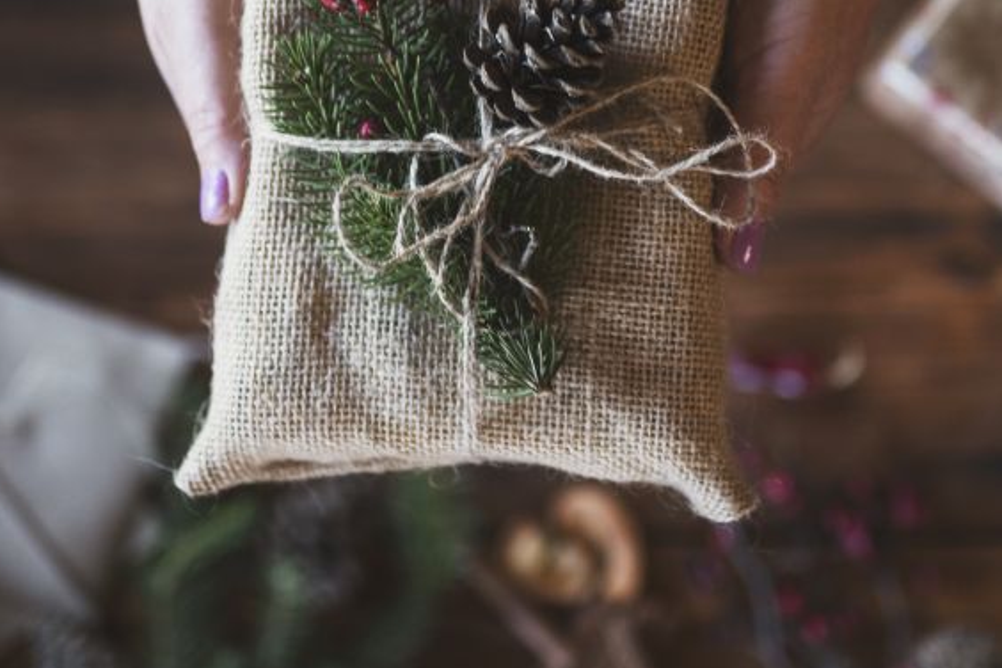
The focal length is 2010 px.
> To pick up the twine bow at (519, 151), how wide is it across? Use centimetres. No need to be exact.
around 12cm
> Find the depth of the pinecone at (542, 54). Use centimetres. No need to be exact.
around 65cm
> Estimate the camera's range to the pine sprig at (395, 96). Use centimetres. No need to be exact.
around 67cm
